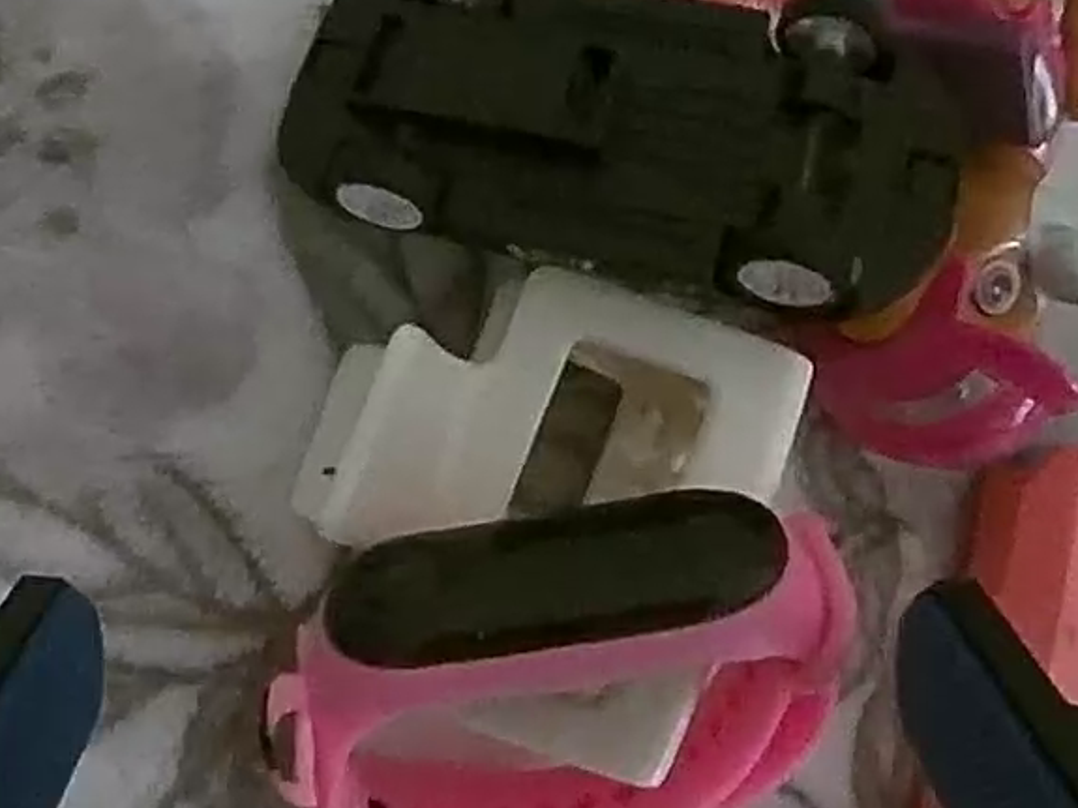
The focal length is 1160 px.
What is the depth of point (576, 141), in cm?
11.9
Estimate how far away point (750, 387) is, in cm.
12.0
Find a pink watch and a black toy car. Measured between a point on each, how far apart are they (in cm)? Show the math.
Pink watch: pixel (585, 600), depth ≈ 10.2 cm
Black toy car: pixel (658, 143), depth ≈ 12.0 cm
Offset in the image plane ≈ 4.4 cm
Depth offset = 12.0 - 10.2 = 1.8 cm
Distance = √(offset in the image plane² + depth offset²) = √(4.4² + 1.8²) = 4.8 cm
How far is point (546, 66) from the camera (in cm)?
12.1
